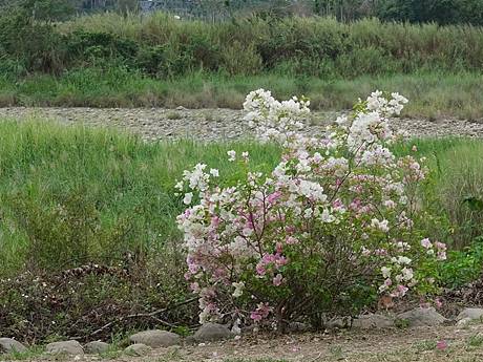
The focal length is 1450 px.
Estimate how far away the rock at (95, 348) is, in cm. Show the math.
Opposite edges: (84, 347), (109, 345)
Physical span ≈ 13.6 cm
Span in the image = √((109 - 84)² + (347 - 345)²) = 25 px
Depth = focal length · physical span / span in the image = 1450 · 13.6 / 25 = 788.8 cm
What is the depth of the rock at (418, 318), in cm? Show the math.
Opposite edges: (397, 320), (445, 318)
Physical span ≈ 27.5 cm
Span in the image = √((445 - 397)² + (320 - 318)²) = 48 px
Depth = focal length · physical span / span in the image = 1450 · 27.5 / 48 = 830.7 cm
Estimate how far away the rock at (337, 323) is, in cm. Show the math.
Opposite edges: (325, 323), (352, 322)
Physical span ≈ 15.0 cm
Span in the image = √((352 - 325)² + (323 - 322)²) = 27 px
Depth = focal length · physical span / span in the image = 1450 · 15.0 / 27 = 805.6 cm
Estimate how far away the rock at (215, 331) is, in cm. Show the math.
Opposite edges: (193, 336), (232, 332)
Physical span ≈ 21.8 cm
Span in the image = √((232 - 193)² + (336 - 332)²) = 39 px
Depth = focal length · physical span / span in the image = 1450 · 21.8 / 39 = 810.5 cm
